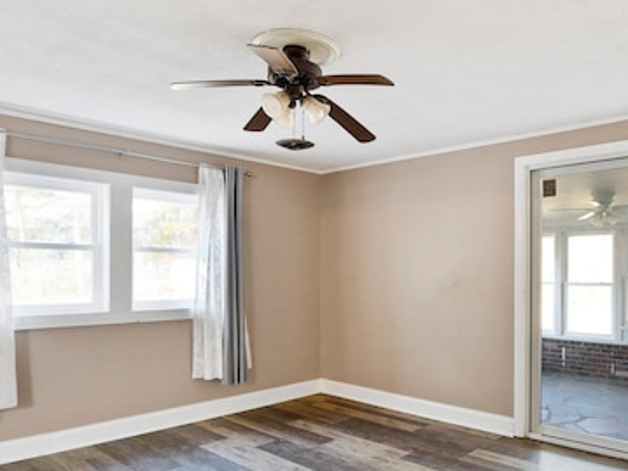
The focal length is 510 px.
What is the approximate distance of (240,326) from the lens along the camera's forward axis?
4971 millimetres

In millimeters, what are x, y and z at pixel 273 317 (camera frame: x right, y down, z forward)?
(-391, 875, 5452)

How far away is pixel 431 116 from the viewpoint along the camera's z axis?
12.3 feet

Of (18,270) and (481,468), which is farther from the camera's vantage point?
(18,270)

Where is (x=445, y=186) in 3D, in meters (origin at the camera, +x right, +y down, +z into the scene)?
(1.24, -0.45, 4.70)

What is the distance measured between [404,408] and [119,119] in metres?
3.51

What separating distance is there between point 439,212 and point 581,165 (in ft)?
4.38

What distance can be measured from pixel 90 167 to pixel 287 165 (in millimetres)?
1924

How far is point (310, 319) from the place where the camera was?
577 centimetres

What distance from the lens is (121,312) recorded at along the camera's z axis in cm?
452

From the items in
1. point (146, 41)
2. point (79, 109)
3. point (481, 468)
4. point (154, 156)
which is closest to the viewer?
point (146, 41)

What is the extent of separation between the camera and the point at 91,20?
8.49 feet

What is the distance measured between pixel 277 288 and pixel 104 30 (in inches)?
128

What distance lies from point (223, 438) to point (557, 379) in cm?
283

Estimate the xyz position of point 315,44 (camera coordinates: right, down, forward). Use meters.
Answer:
(0.03, -0.92, 2.60)

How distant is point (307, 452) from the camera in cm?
383

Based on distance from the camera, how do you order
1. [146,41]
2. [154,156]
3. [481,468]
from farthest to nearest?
[154,156]
[481,468]
[146,41]

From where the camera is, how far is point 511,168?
4.19 m

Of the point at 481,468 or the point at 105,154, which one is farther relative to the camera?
the point at 105,154

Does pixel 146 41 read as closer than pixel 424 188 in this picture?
Yes

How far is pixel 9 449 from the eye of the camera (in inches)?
155

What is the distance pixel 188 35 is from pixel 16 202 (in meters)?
2.27

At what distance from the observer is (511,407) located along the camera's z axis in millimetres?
4006
